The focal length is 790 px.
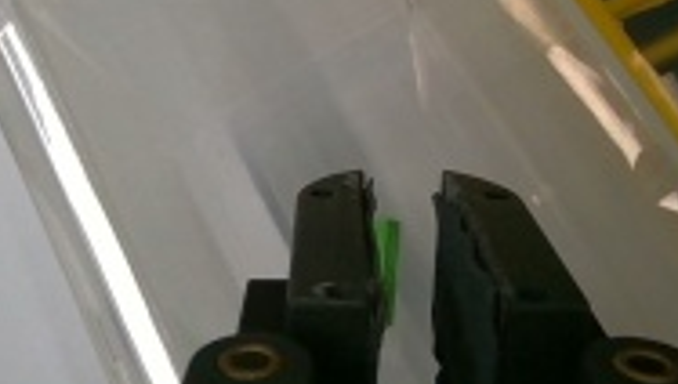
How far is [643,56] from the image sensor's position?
0.193m

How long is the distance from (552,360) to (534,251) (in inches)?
0.55

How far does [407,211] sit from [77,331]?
0.301 feet

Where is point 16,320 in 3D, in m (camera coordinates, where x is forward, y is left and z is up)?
(0.208, 0.086, -0.034)

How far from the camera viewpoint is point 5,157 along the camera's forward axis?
0.221 metres

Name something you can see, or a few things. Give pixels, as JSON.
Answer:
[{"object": "clear plastic drawer bin", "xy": [81, 179]}]

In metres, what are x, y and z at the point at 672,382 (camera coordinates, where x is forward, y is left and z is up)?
(0.067, -0.028, -0.016)

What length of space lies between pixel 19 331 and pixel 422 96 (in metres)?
0.124

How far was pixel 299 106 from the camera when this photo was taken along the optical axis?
0.214 metres

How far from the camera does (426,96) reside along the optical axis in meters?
0.212

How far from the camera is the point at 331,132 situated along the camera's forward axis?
212 mm

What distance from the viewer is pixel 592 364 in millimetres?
68

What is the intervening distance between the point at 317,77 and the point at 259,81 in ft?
0.052

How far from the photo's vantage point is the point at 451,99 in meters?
0.211

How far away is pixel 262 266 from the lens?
0.205m
